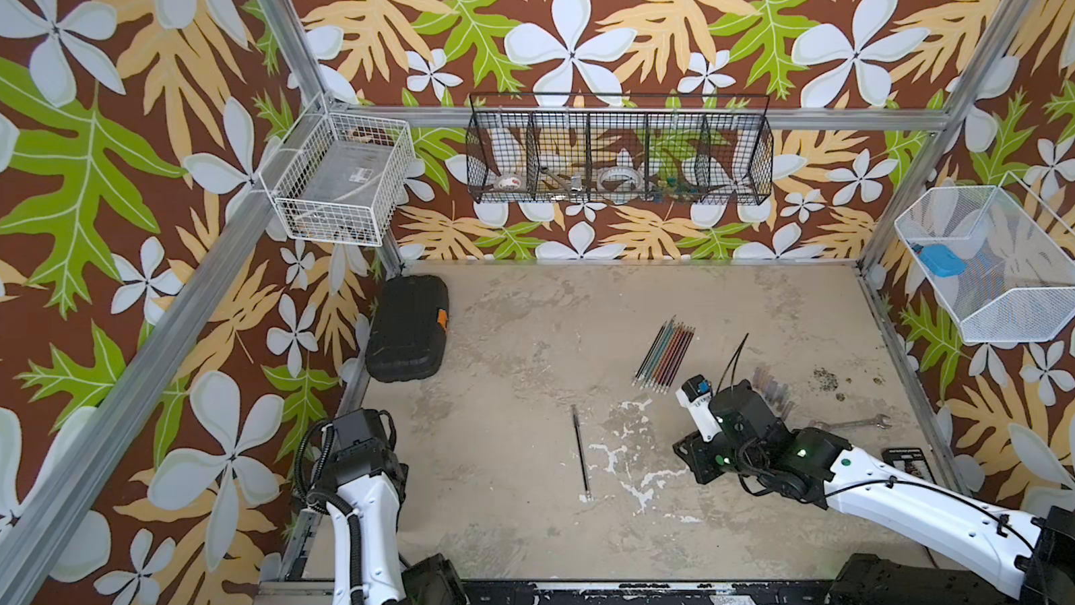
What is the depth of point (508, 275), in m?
1.220
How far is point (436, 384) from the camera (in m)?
1.016
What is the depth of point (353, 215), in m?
0.778
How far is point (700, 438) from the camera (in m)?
0.718
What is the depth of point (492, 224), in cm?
118.4
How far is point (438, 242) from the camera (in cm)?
122.6
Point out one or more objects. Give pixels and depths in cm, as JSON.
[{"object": "white wire basket", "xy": [329, 196], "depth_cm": 83.0}, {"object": "black plastic tool case", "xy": [408, 332], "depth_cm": 101.9}]
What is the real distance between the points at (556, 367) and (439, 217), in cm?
46.1
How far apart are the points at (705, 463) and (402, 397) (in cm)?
62.7
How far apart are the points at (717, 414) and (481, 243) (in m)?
0.811
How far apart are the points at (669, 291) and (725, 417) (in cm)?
58.8
